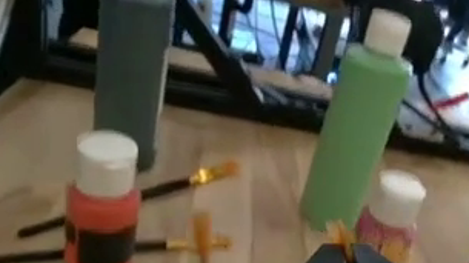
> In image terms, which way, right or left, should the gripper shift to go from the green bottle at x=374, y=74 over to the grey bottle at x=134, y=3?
Left
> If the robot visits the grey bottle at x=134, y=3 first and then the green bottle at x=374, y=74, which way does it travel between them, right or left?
Right
